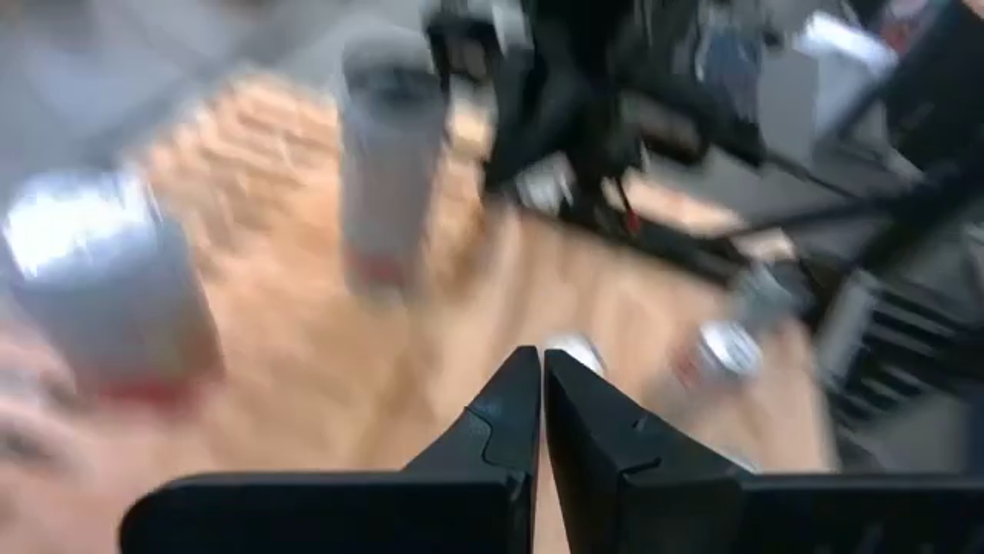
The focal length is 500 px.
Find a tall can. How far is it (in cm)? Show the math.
Pixel: (394, 100)
Edges: (342, 164), (437, 164)
Size in pixels = 437 − 342 = 95 px
Physical size ≈ 5.0 cm
Distance from the camera = focal length × physical size / size in pixels = 500 × 5.0 / 95 = 26.3 cm
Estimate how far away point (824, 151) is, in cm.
297.6
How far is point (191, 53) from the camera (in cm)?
214.8
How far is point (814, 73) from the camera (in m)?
1.14
